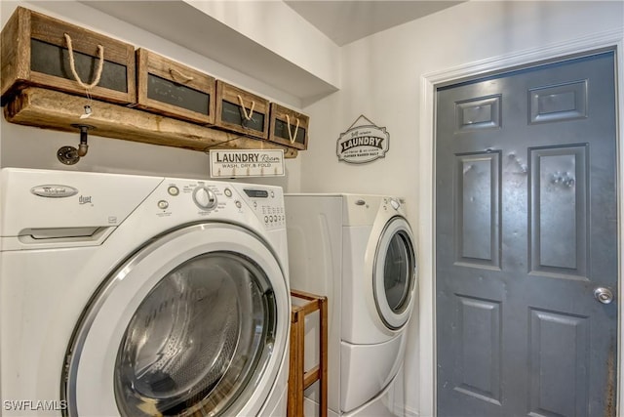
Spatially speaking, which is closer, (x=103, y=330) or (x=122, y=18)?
(x=103, y=330)

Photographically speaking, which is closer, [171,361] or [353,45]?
[171,361]

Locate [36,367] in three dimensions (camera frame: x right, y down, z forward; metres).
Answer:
(-0.49, 0.29, 0.55)

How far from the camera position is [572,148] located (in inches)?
56.2

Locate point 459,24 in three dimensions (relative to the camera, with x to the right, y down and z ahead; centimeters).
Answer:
(82, -102, 170)

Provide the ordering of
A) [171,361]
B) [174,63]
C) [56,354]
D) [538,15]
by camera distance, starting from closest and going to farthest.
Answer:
[56,354], [171,361], [174,63], [538,15]

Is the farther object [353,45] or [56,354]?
[353,45]

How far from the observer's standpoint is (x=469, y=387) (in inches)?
66.4

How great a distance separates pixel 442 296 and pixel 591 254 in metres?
0.71

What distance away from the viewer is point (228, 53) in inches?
63.3

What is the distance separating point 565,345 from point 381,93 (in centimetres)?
165

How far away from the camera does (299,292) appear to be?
1444 mm

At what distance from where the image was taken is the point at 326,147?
2189 mm

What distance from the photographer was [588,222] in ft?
4.57

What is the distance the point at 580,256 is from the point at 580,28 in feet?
3.38

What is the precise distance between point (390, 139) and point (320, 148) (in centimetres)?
53

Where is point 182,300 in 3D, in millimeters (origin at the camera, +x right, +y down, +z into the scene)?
(-366, 259, 868)

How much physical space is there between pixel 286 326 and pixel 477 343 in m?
1.24

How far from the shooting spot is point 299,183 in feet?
7.54

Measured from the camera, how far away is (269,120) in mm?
1635

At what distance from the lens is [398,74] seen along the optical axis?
1.90m

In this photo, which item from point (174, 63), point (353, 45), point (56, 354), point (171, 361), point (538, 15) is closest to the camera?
point (56, 354)

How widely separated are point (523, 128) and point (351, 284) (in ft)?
3.85
